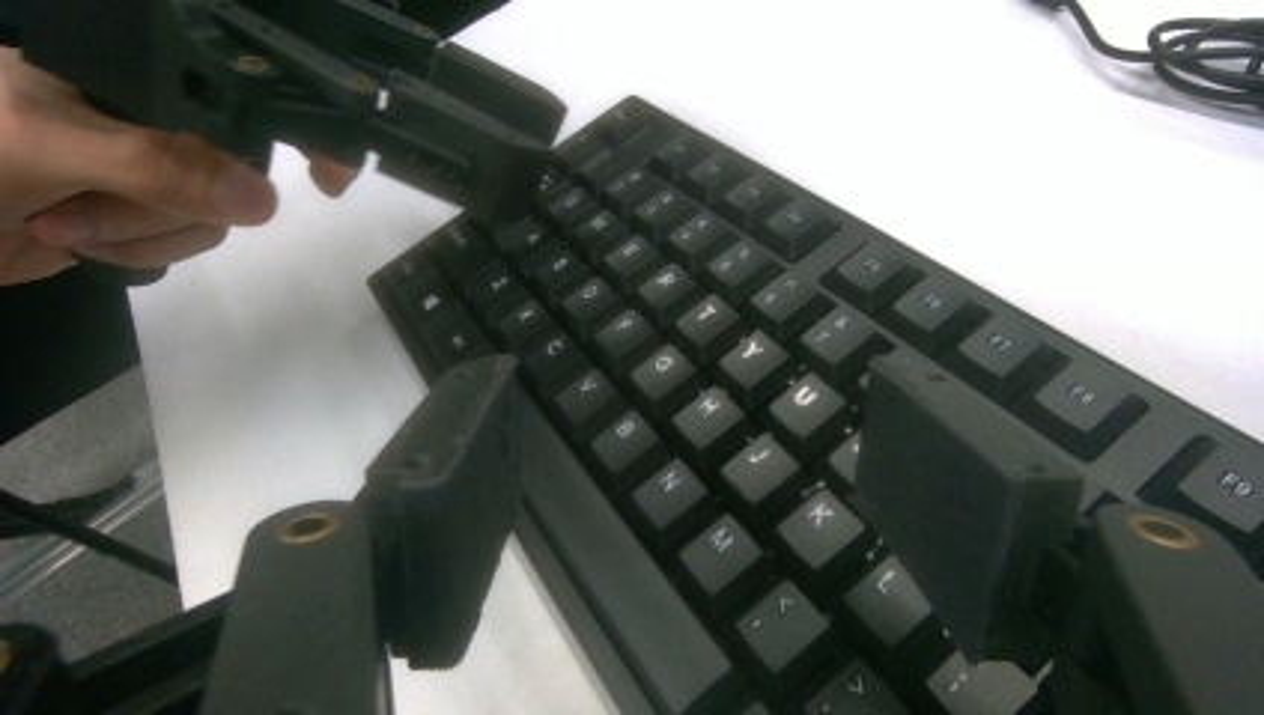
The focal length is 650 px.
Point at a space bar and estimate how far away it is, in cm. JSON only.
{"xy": [678, 662], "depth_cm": 12.8}
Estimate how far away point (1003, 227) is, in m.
0.195
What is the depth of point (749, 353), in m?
0.165
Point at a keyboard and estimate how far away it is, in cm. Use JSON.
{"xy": [696, 302], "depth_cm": 18.5}
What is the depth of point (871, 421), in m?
0.094
